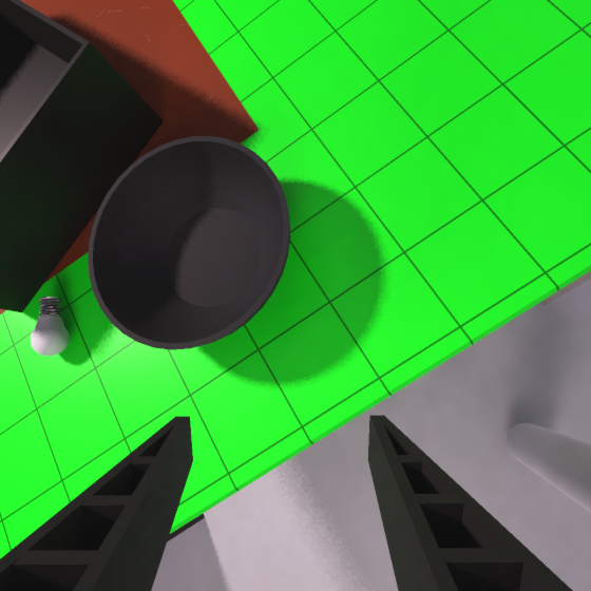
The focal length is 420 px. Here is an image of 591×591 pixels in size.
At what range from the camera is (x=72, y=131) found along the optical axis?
0.760ft

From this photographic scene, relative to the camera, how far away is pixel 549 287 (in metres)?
0.197

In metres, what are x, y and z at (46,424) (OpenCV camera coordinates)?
(-0.149, 0.077, 0.253)

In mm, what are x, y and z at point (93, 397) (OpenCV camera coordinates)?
(-119, 60, 249)

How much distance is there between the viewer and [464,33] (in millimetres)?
234

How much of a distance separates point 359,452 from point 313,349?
3.053ft

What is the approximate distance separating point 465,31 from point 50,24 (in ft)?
0.733

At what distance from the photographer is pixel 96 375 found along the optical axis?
9.90 inches

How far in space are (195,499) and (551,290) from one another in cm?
20.4

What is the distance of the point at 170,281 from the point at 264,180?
0.081m

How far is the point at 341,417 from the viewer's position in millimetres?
210

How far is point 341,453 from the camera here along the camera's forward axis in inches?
42.27

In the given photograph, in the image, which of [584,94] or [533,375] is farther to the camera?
[533,375]

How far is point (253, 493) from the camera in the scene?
111.0cm

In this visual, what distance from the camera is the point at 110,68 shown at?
0.748 ft

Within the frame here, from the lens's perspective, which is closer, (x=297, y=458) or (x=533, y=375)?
(x=533, y=375)

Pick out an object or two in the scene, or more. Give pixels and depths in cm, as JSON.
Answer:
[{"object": "bulb", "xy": [50, 328], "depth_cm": 24.6}, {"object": "bowl", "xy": [189, 243], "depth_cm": 24.8}]
